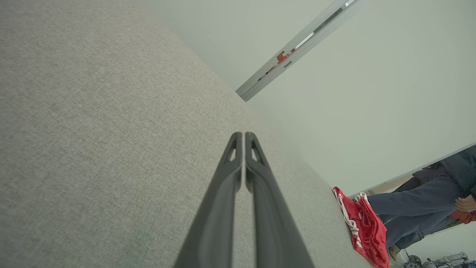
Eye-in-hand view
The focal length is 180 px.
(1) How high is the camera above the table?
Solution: ~0.188 meters
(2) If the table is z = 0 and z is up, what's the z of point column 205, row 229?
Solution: ~0.136 meters
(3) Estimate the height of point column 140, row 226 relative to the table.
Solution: ~0.000 meters
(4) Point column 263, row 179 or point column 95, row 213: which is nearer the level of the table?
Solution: point column 95, row 213
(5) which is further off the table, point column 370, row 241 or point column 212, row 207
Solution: point column 212, row 207
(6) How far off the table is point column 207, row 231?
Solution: ~0.137 meters
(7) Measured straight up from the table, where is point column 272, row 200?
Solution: ~0.149 meters
